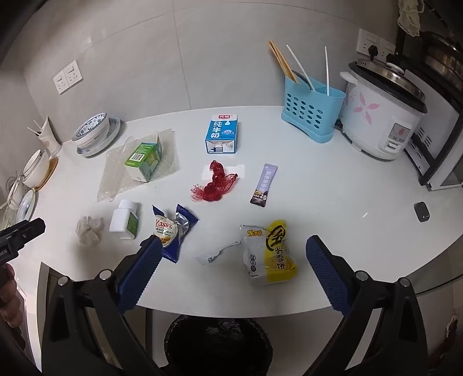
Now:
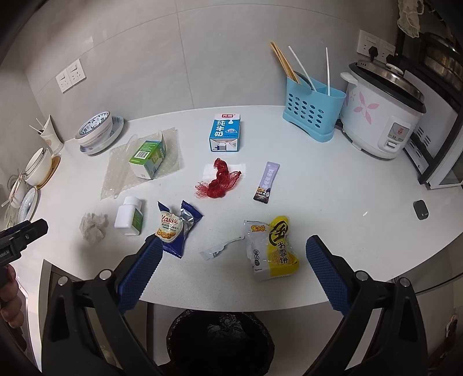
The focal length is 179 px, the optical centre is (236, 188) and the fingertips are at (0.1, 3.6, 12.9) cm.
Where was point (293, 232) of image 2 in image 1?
[291, 236]
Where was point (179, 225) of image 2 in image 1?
[174, 230]
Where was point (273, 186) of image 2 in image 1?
[270, 189]
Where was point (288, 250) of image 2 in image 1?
[285, 256]
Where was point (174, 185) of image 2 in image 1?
[170, 188]
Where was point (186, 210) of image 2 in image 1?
[181, 214]
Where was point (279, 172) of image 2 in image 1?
[277, 174]
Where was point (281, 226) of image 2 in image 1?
[278, 231]
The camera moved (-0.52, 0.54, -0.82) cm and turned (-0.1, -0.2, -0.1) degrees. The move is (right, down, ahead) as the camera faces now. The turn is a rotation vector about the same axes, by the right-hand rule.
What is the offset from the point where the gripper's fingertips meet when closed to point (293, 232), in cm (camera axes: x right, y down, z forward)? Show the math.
Match in image 1: (291, 236)
Lens distortion: small
Without the rotation = (291, 236) rotated by (0.1, 0.2, 0.1) degrees = (292, 236)
Disparity in y = 236 - 232 = 4 px, too small to triangulate
Depth by eye ≈ 28.7 cm
Right of the camera ≈ 9.8 cm
Down from the camera ≈ 7.4 cm
Offset = (right, down, depth) - fingertips = (9.8, 7.4, 28.7) - (0.1, 3.6, 12.9) = (9.7, 3.8, 15.8) cm
Would the fingertips close on that exact spot? no
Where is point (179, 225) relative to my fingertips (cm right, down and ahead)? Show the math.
Match in image 1: (174, 230)
Lens distortion: small
Without the rotation = (174, 230) rotated by (0.1, 0.2, 0.1) degrees = (175, 230)
Disparity in y = 230 - 225 = 5 px, too small to triangulate
Depth by eye ≈ 26.8 cm
Right of the camera ≈ -8.9 cm
Down from the camera ≈ 5.8 cm
Offset = (right, down, depth) - fingertips = (-8.9, 5.8, 26.8) - (0.1, 3.6, 12.9) = (-9.0, 2.2, 13.9) cm
Would the fingertips close on that exact spot? no
